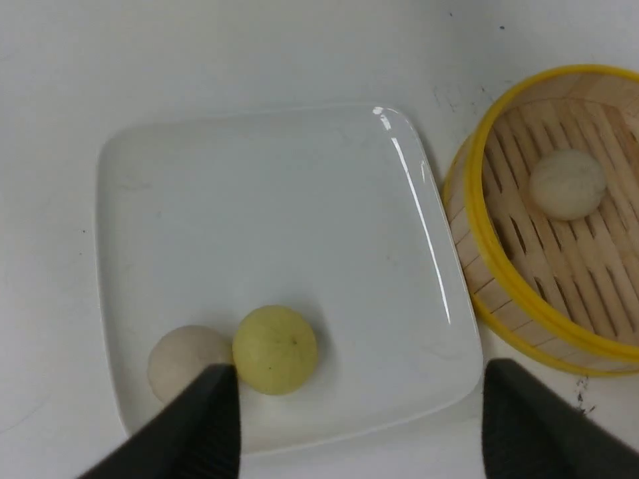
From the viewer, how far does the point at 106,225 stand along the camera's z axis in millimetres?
414

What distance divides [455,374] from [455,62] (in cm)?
27.5

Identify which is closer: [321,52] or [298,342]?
[298,342]

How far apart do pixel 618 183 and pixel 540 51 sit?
0.152m

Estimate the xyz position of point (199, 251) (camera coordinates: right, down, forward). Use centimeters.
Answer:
(-8.3, 0.8, 42.0)

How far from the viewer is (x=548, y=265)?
0.425m

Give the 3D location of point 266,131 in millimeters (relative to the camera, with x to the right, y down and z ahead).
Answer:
(-40, -83, 464)

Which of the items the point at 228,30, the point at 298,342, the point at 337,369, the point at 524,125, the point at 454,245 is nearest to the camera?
the point at 298,342

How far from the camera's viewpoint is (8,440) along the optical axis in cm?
36.3

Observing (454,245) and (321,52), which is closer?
(454,245)

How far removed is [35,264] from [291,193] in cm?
17.9

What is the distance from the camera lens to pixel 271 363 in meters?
0.357

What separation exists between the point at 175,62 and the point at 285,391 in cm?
27.8

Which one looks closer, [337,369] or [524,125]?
[337,369]

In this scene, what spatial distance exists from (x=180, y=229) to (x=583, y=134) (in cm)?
32.1

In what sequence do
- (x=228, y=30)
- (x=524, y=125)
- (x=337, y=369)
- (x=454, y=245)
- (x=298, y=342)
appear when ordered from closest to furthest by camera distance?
(x=298, y=342)
(x=337, y=369)
(x=454, y=245)
(x=524, y=125)
(x=228, y=30)

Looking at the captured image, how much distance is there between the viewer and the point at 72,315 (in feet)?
1.302

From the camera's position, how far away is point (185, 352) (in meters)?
0.352

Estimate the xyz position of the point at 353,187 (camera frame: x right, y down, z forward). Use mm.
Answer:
(26, -39, 455)

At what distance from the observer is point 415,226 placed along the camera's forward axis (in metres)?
0.448

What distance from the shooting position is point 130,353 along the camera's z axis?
38.5 cm

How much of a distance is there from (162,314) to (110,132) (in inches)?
5.84

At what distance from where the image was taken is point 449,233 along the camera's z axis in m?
0.435
